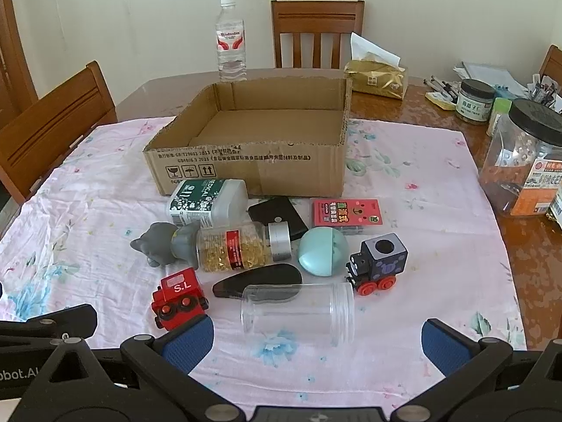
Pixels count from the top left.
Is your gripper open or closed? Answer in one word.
Open
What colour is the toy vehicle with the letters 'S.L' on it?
The toy vehicle marked 'S.L' is red.
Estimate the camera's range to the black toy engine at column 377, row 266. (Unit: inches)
~10.9 in
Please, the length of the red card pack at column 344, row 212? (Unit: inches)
~3.1 in
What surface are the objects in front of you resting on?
They are resting on a table covered with a pale, floral-patterned cloth.
